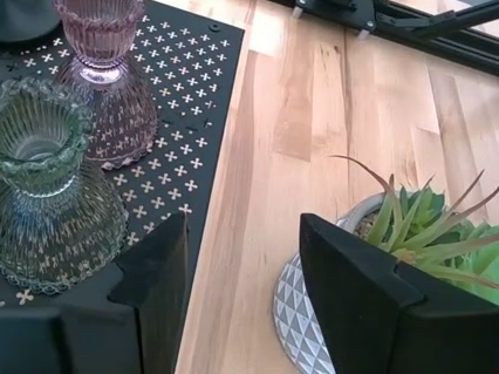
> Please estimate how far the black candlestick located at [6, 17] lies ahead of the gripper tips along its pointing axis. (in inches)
Around 6.5 inches forward.
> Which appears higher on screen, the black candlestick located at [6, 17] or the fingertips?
The black candlestick located at [6, 17] is higher in the picture.
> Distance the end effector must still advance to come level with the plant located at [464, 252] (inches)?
Roughly 3.4 inches.
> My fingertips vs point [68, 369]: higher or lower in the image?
In the image, the fingertips appear higher than point [68, 369].
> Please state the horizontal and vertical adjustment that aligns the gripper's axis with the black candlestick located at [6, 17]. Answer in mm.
Go 143 millimeters left and 64 millimeters up.
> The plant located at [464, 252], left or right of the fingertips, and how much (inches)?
I'd say 5.2 inches right.
